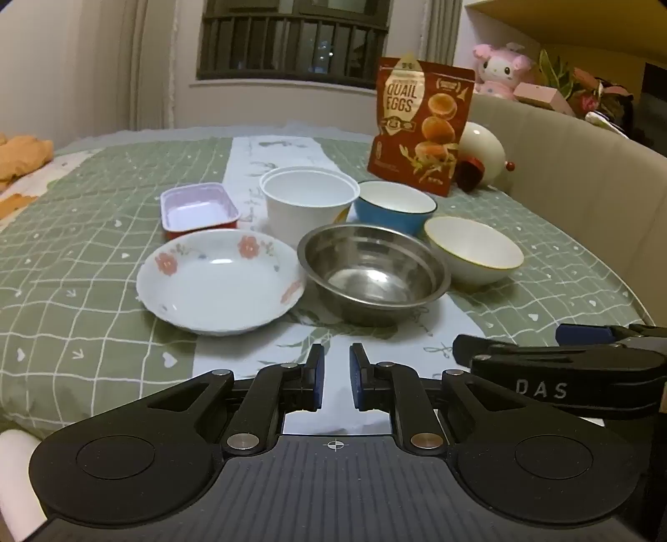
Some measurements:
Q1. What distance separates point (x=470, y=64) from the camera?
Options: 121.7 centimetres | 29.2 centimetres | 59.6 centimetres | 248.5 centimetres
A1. 121.7 centimetres

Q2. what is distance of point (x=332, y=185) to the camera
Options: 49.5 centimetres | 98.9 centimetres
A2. 49.5 centimetres

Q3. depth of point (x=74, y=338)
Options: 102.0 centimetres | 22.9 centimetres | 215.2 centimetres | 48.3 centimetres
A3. 22.9 centimetres

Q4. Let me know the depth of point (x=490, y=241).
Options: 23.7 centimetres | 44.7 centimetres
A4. 44.7 centimetres

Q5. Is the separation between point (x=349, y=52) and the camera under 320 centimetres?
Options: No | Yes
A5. Yes

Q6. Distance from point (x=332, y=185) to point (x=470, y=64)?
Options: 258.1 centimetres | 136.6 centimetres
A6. 136.6 centimetres

